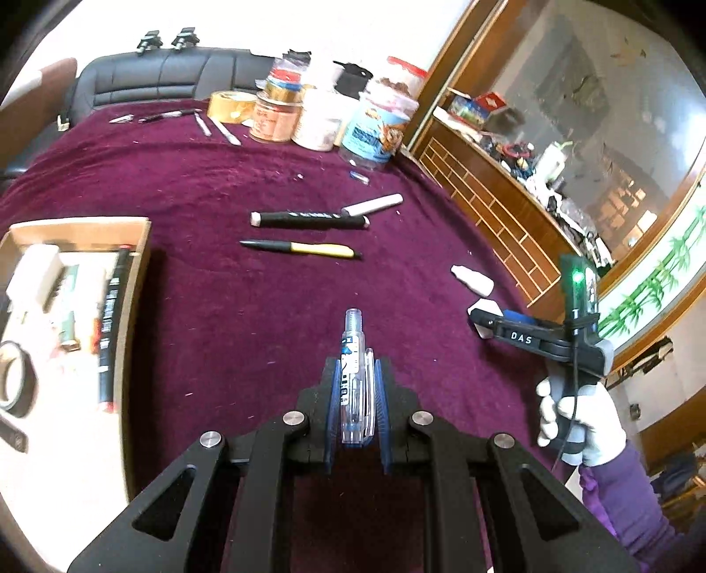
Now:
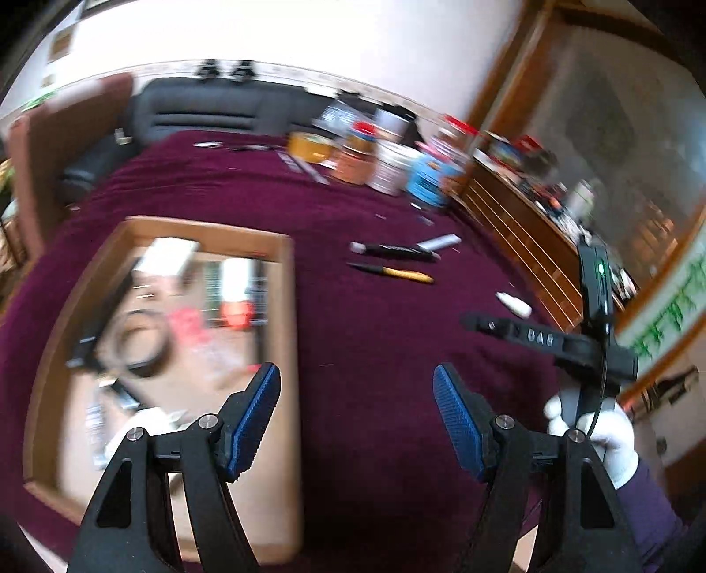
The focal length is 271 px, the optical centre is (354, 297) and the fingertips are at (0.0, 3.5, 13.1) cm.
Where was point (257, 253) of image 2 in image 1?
[123, 245]
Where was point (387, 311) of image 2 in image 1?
[287, 304]
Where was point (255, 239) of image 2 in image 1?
[120, 228]
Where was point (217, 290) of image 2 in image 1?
[72, 304]
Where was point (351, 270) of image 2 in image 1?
[243, 251]
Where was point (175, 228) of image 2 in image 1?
[45, 231]
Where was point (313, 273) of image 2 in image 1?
[190, 261]
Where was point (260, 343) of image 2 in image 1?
[105, 371]
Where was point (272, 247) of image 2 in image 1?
[136, 235]
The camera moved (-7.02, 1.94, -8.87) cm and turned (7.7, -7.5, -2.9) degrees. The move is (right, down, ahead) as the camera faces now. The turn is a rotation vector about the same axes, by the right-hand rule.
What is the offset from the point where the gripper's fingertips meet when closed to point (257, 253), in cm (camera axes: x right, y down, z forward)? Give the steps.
Same point in image 1: (123, 245)
Lens distortion: too large to triangulate
Estimated depth: about 29.3 cm
Right of the camera: about -11.0 cm
Down from the camera: about -5.0 cm
Offset = (right, down, depth) - fingertips = (-11.0, -5.0, 29.3) - (0.0, 3.5, 13.1) = (-11.0, -8.5, 16.2) cm
Between the fingers? no
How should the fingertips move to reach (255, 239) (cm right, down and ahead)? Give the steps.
Same point in image 1: (120, 228)
Lens distortion: too large to triangulate
Estimated depth: about 28.2 cm
Right of the camera: about -10.9 cm
Down from the camera: about -6.4 cm
Offset = (right, down, depth) - fingertips = (-10.9, -6.4, 28.2) - (0.0, 3.5, 13.1) = (-10.9, -9.9, 15.1) cm
Between the fingers? no
